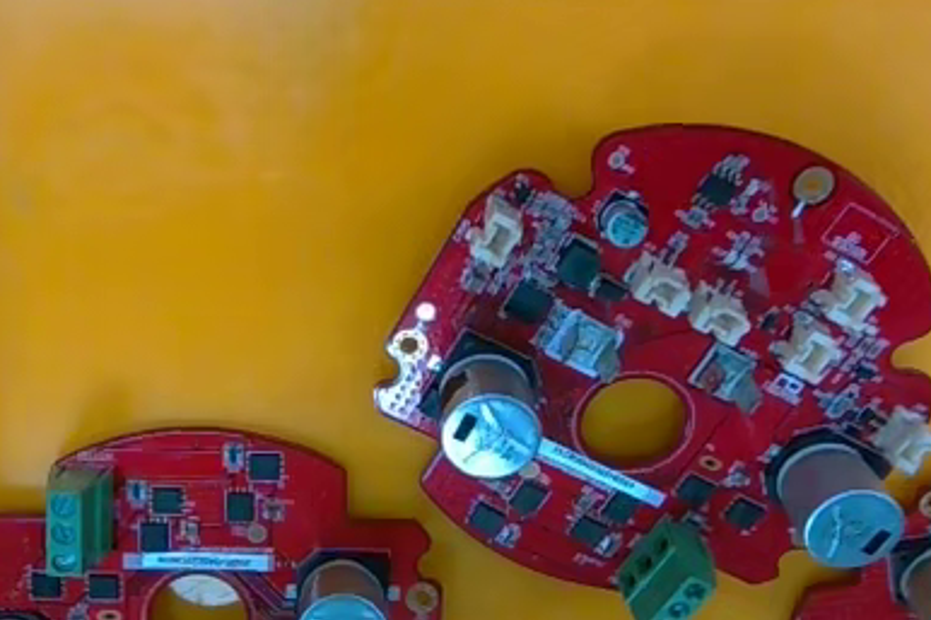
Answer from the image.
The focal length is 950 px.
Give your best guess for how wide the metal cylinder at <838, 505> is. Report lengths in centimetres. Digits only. 1.6
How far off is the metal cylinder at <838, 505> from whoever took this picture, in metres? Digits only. 0.155
